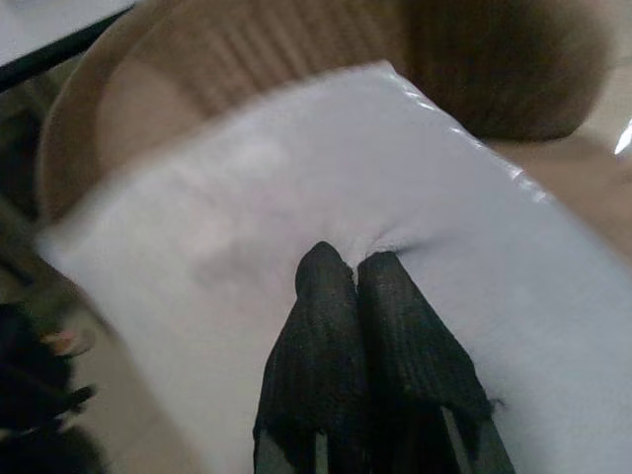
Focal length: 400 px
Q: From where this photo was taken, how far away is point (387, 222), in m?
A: 0.114m
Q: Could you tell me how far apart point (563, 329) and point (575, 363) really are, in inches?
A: 0.4in
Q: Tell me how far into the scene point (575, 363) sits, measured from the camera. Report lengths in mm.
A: 93mm
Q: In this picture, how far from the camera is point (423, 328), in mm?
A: 66mm
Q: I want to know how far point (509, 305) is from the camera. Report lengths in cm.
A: 10.3cm
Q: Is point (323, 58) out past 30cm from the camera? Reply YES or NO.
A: YES
